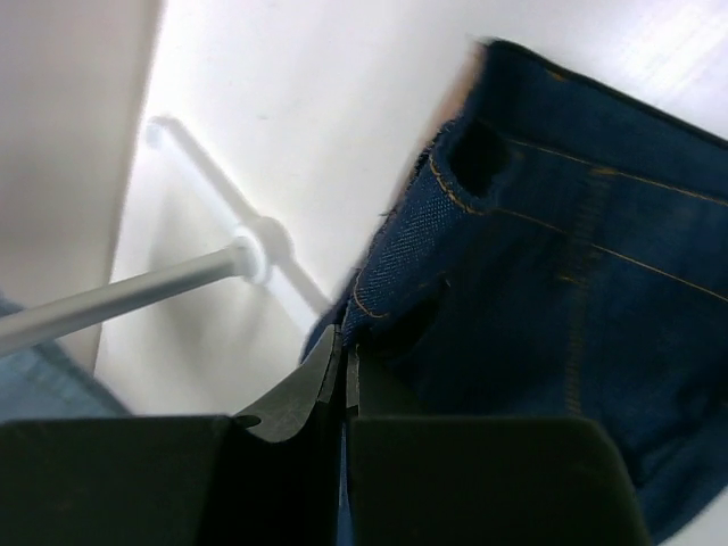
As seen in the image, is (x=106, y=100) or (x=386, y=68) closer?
(x=386, y=68)

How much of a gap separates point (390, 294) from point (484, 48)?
0.593ft

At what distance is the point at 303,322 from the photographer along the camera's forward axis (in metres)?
0.385

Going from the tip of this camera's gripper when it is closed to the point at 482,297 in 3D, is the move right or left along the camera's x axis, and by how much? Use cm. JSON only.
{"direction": "right", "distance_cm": 7.5}

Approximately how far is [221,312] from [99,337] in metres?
0.454

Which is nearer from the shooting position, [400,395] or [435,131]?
[400,395]

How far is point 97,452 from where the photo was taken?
0.032m

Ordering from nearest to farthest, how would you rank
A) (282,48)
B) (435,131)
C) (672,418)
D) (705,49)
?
(705,49), (672,418), (435,131), (282,48)

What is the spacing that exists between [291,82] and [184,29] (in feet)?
0.505

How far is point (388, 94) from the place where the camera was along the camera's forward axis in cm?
29.2

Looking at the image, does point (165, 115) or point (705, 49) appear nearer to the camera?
point (705, 49)

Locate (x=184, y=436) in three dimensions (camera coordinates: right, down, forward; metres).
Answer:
(-0.013, 0.012, 0.033)

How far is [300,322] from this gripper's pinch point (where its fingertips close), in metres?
0.244

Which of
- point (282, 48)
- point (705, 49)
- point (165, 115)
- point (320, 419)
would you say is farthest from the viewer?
point (165, 115)

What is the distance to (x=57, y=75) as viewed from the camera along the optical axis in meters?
0.426

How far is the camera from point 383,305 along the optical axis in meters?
0.129

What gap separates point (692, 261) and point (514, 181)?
93 mm

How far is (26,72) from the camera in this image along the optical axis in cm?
40.7

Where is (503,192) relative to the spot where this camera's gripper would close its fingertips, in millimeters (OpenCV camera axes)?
(83, -66, 104)

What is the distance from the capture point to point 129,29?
43.3cm

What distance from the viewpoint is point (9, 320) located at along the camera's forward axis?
272 mm

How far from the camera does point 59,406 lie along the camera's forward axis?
0.334 metres

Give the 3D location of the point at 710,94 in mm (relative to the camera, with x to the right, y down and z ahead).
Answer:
(147, -78, 190)

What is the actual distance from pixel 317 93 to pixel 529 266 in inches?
7.72

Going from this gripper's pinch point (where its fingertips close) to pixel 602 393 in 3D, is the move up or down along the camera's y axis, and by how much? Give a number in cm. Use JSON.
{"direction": "down", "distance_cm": 4.5}

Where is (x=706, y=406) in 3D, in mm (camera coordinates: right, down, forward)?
(166, 64, 217)

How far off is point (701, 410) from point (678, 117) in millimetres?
140
